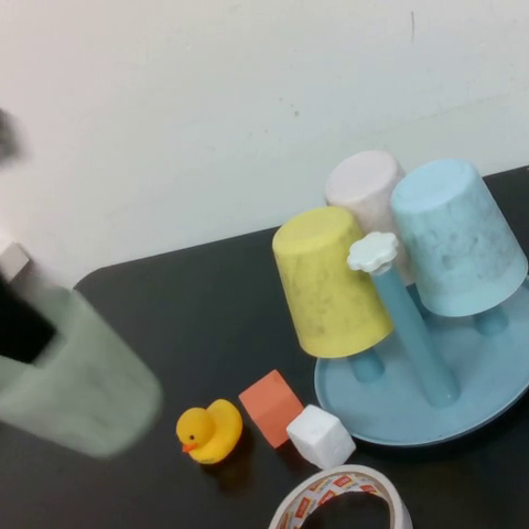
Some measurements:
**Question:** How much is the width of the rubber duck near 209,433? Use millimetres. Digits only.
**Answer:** 44

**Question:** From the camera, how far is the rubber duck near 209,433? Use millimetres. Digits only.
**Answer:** 464

